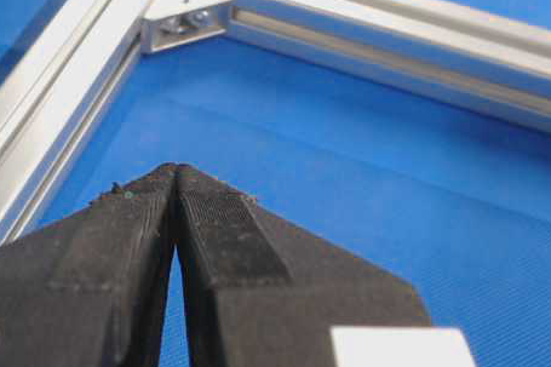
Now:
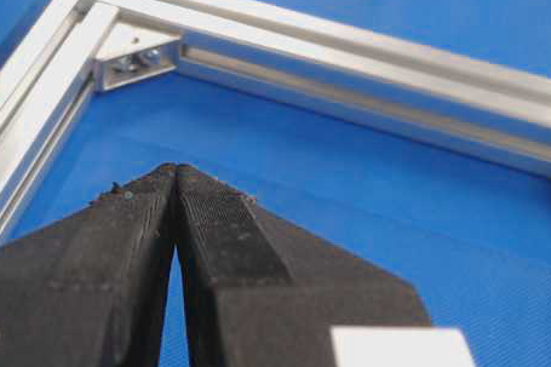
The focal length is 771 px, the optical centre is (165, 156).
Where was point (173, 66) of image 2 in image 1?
[223, 28]
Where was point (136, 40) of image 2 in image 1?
[186, 1]
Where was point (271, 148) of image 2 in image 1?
[323, 116]
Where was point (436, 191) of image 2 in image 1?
[494, 165]
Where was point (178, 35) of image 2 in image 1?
out of view
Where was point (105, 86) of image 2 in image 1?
[153, 48]
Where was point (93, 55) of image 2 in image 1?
[142, 15]
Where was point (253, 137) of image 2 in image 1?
[304, 104]
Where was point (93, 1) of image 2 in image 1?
out of view
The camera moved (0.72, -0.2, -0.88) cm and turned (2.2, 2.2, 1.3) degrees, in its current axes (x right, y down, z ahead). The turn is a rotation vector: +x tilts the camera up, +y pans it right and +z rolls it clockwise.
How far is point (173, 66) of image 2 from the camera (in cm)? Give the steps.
Same point in image 1: (223, 28)
Lens distortion: small
Without the rotation = (223, 28) rotated by (-2.2, -2.2, -1.3) degrees = (190, 58)
Disparity in x = 190 − 173 = 17 px
Pixels from centre = 190 − 165 = 25 px
Depth = (focal length × move right − pixels from centre × move ahead) / disparity = (771 × 0.72 − 25 × (-0.88)) / 17 = (555.12 − (-22)) / 17 = 577.12 / 17 = 33.9 cm
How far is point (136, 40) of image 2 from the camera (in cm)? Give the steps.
Same point in image 1: (186, 1)
Lens distortion: small
Without the rotation = (186, 1) rotated by (-2.2, -2.2, -1.3) degrees = (153, 32)
Disparity in x = 153 − 136 = 17 px
Pixels from centre = 153 − 165 = -12 px
Depth = (focal length × move right − pixels from centre × move ahead) / disparity = (771 × 0.72 − (-12) × (-0.88)) / 17 = (555.12 − 10.56) / 17 = 544.56 / 17 = 32.0 cm
